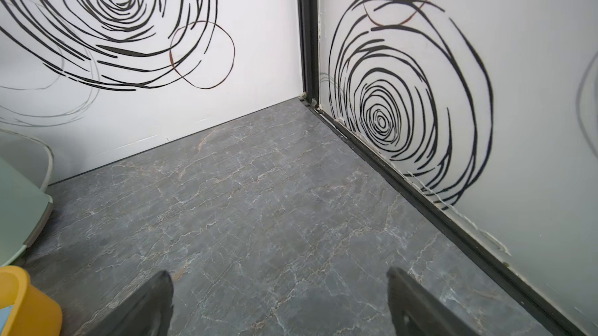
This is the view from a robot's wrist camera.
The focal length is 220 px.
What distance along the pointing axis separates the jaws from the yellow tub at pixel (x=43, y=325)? 2 inches
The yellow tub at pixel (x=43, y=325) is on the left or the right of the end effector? Left
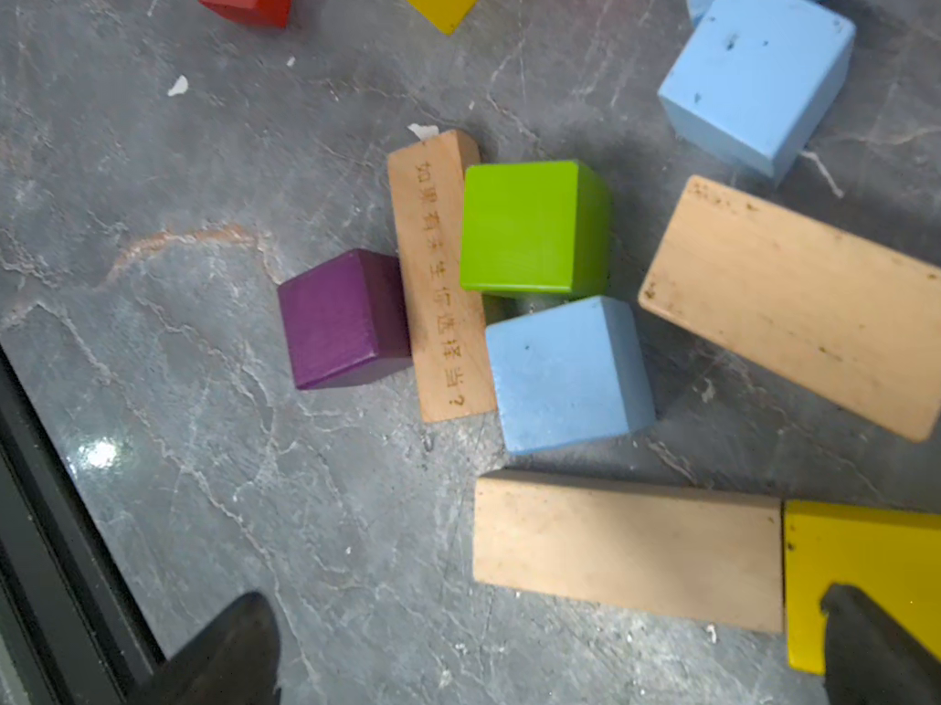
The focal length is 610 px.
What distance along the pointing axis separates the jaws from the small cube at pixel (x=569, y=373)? 2 inches
